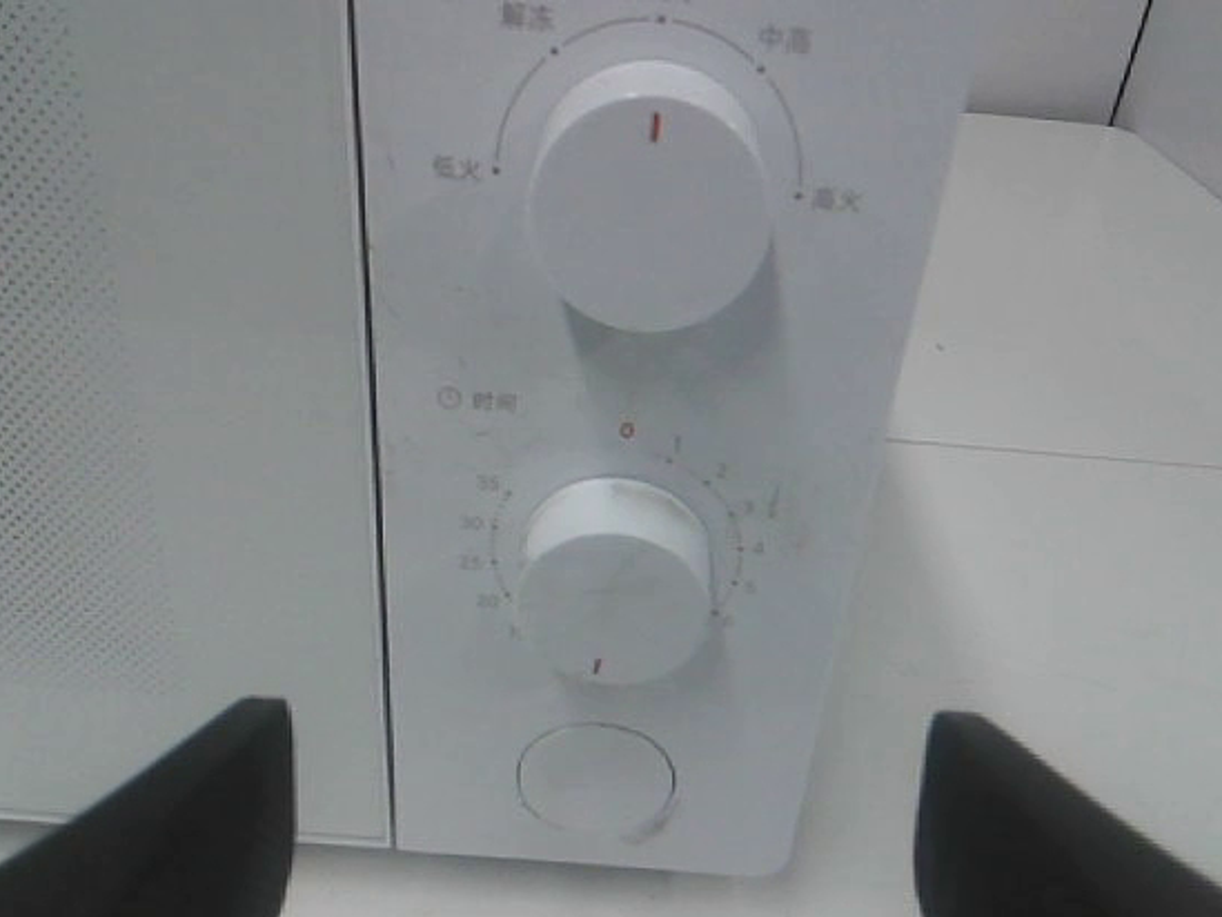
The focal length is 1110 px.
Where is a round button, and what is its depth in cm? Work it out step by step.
Pixel: (593, 780)
Opposite edges: (517, 770), (674, 787)
Size in the image = √((674 - 517)² + (787 - 770)²) = 158 px
True size ≈ 3.5 cm
Distance from the camera = focal length · true size / size in the image = 1110 · 3.5 / 158 = 24.6 cm
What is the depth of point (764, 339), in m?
0.192
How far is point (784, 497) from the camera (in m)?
0.209
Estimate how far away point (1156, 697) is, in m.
0.353
